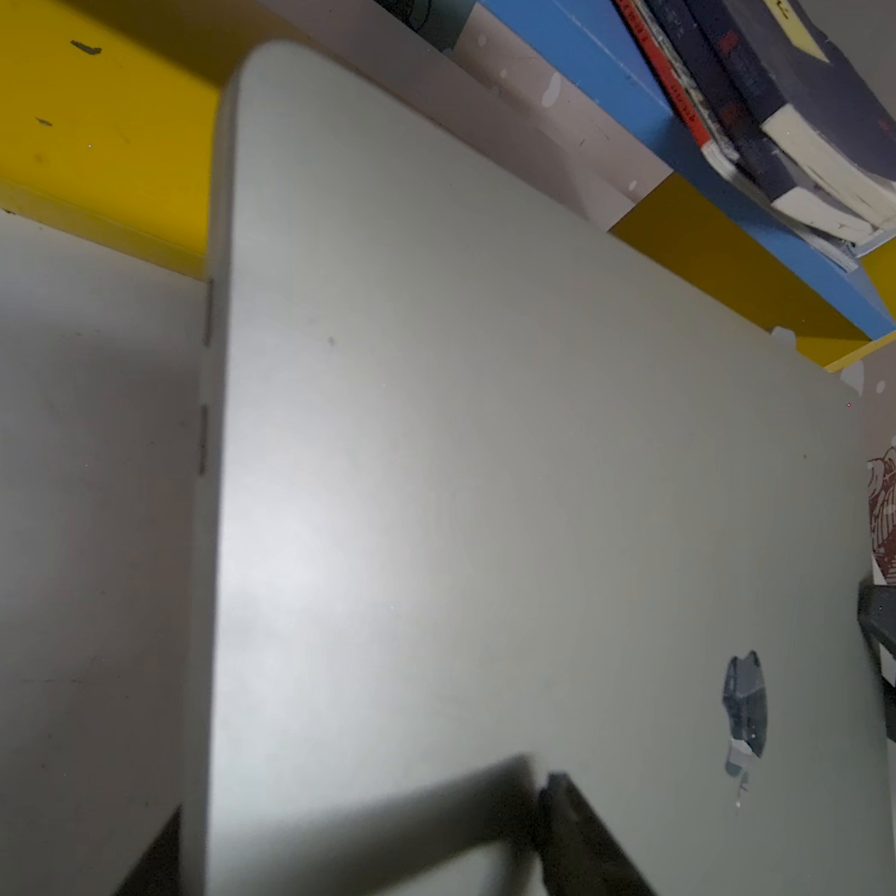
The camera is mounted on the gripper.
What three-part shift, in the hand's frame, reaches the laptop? Right 24 mm, then up 31 mm, then forward 19 mm
